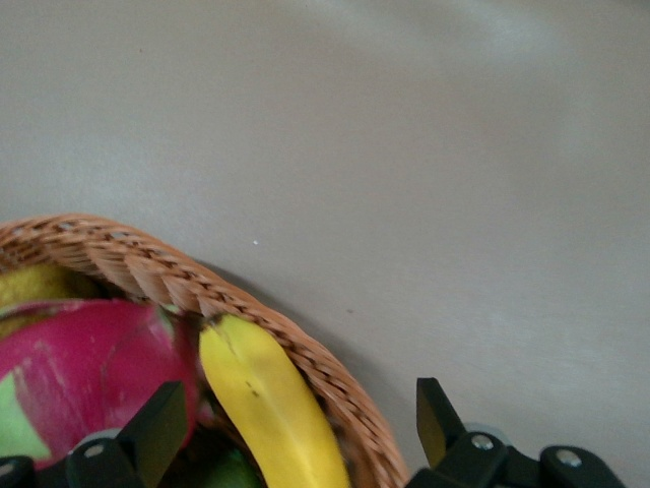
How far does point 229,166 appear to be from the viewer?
303 millimetres

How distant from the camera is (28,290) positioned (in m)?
0.214

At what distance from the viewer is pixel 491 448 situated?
101 millimetres

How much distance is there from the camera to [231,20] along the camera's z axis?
328 mm

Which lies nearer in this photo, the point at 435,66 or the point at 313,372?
the point at 313,372

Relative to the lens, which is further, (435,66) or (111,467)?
(435,66)

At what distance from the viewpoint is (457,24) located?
1.024ft

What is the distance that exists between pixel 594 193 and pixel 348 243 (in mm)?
180

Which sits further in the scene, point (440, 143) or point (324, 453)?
point (440, 143)

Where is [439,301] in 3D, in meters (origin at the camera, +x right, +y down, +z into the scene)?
(0.077, 0.039, 0.272)

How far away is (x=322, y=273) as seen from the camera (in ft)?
0.925

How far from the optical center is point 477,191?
286 mm

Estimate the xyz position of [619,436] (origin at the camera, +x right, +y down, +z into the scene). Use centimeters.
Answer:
(18.6, 12.2, 24.9)

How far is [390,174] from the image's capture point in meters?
0.293

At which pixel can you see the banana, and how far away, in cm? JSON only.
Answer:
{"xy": [269, 403], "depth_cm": 18.9}

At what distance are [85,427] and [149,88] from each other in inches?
10.31

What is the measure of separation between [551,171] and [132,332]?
0.293 m

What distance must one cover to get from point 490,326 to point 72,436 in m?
0.242
